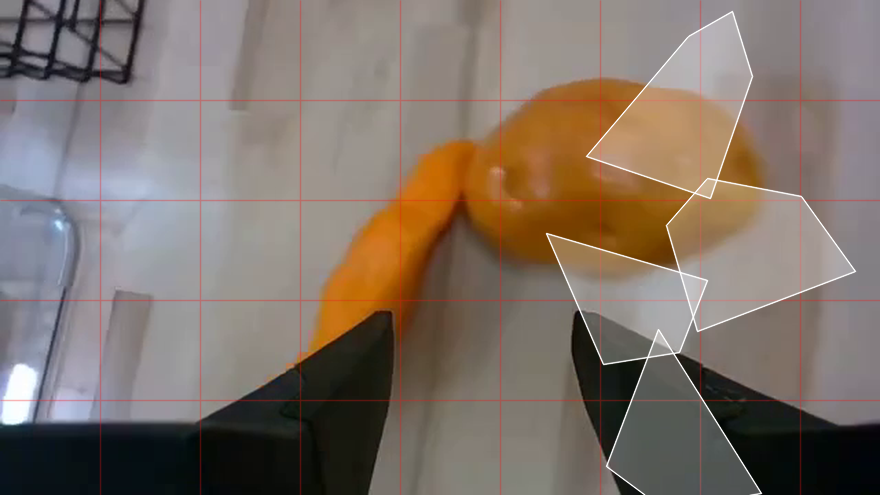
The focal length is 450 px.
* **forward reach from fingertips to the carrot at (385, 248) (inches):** 2.3
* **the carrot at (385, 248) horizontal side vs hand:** left
